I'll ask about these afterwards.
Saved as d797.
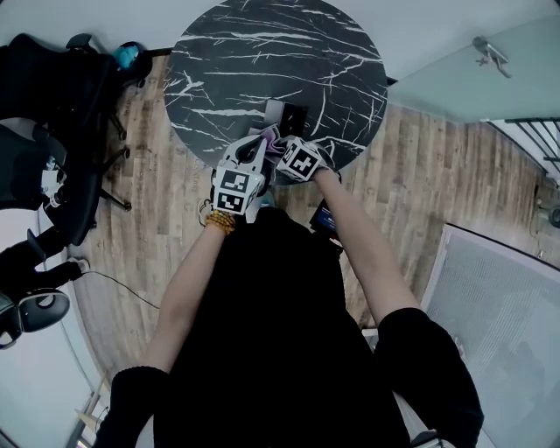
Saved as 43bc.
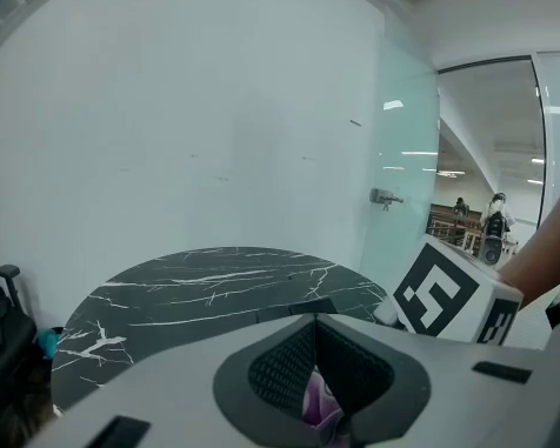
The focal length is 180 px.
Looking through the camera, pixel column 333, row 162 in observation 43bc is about 88.4 centimeters away.
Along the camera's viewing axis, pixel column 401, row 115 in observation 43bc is 96.7 centimeters out.
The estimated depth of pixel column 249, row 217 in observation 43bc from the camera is 79.5 centimeters.
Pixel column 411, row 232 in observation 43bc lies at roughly 117.2 centimeters from the camera.
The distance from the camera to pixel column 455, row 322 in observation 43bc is 5.8 centimeters.
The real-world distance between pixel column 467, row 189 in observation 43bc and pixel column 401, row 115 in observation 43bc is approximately 419.8 centimeters.
